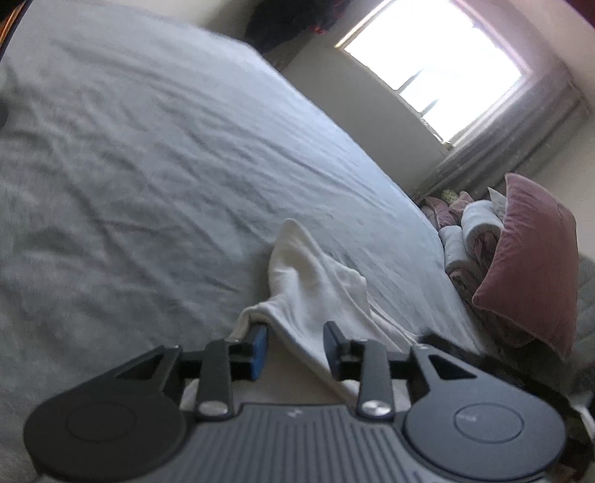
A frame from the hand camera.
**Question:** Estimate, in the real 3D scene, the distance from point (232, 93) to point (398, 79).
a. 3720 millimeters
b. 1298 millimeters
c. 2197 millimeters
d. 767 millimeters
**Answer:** c. 2197 millimeters

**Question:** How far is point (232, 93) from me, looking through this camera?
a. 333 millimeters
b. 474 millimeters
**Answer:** b. 474 millimeters

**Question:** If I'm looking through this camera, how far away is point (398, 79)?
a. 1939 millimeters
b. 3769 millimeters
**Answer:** a. 1939 millimeters

